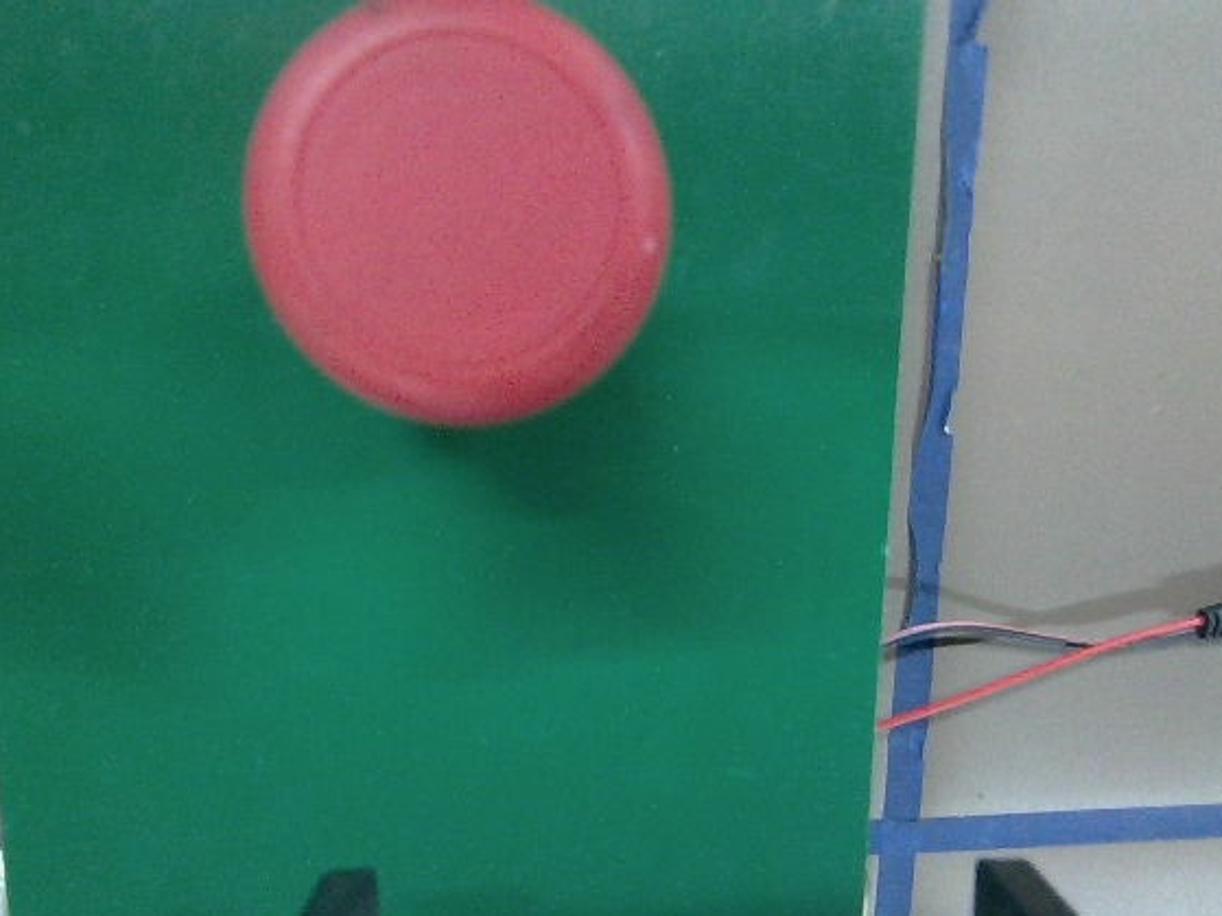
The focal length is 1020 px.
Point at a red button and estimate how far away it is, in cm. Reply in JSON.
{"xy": [455, 175], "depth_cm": 12.0}
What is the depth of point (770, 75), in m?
0.16
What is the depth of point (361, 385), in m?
0.12
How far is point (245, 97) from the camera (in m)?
0.15
